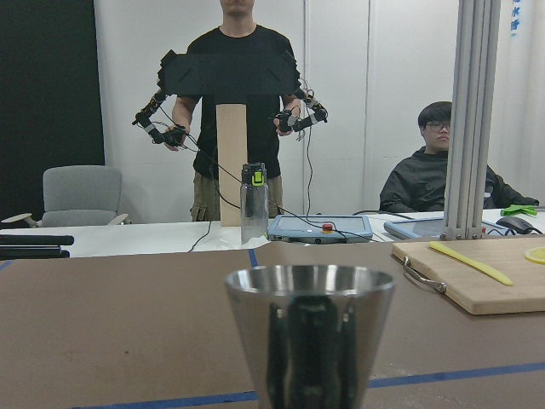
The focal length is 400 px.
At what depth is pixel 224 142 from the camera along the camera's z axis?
50.20 inches

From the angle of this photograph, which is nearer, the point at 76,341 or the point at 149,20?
the point at 76,341

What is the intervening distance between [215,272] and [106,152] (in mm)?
2149

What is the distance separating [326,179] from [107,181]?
1388 mm

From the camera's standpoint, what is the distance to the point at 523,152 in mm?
2539

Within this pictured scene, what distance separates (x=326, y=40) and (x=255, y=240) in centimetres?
203.5

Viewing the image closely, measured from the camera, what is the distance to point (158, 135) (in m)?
1.450

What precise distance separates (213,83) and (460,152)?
0.794 metres

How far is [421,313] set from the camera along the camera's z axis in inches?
18.01

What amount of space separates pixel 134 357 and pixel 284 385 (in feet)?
0.706

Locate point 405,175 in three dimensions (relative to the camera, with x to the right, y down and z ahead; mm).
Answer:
(648, -151, 1934)

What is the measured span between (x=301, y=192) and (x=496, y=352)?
2348mm

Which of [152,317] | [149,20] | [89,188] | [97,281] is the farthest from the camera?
[149,20]

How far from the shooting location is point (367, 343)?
0.733ft

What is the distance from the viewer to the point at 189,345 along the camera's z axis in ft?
1.306

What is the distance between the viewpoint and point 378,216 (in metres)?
1.404

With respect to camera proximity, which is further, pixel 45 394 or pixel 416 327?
pixel 416 327

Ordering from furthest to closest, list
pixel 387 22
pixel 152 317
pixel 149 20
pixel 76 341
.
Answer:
pixel 387 22
pixel 149 20
pixel 152 317
pixel 76 341

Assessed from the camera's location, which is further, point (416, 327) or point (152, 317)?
point (152, 317)

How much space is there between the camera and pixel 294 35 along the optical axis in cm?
250.2

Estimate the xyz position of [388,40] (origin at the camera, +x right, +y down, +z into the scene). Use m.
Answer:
(0.757, -1.089, 2.591)

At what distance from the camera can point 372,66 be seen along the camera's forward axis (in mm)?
2607

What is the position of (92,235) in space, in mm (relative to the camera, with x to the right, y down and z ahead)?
(-560, 89, 1229)
